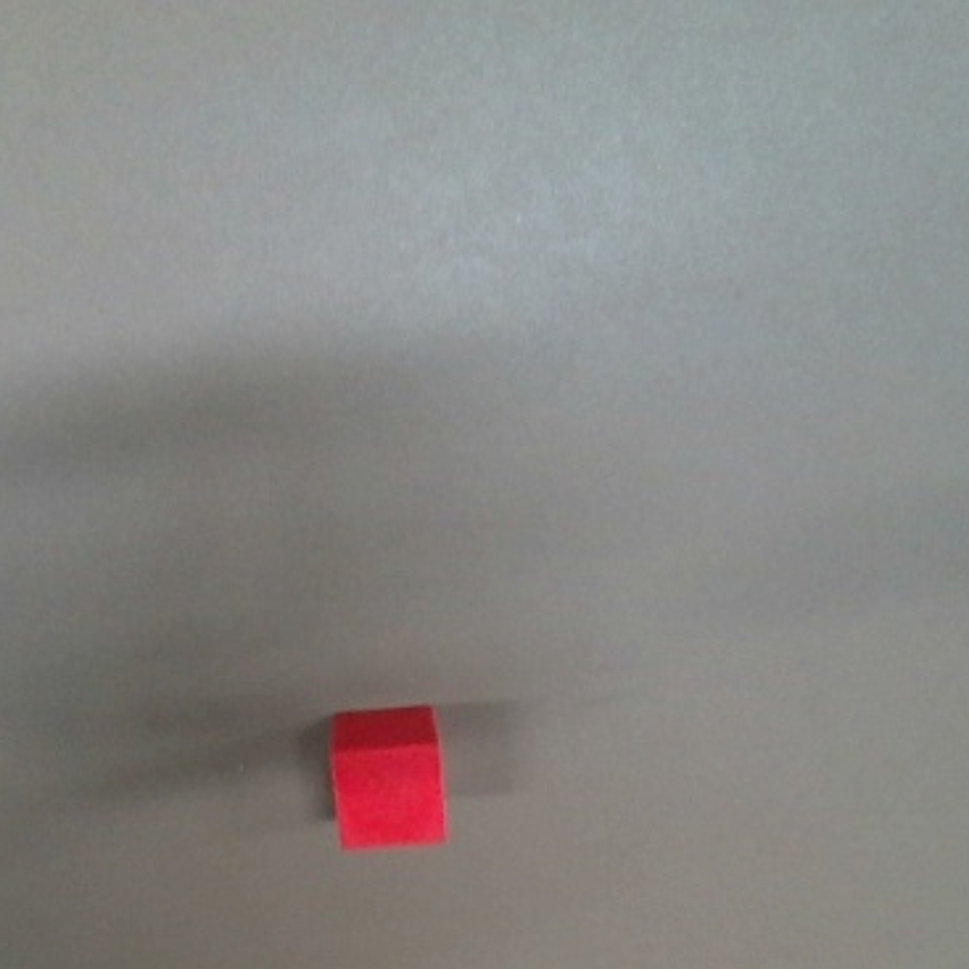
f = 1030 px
What depth would a depth sensor at the camera report for the red cube at (x=384, y=751) (inches)? Roughly is fine. Tell me briefly.
Answer: That's 13 in.
Is the red cube at (x=384, y=751) small enough across to fit a 3 in opening?
Answer: yes
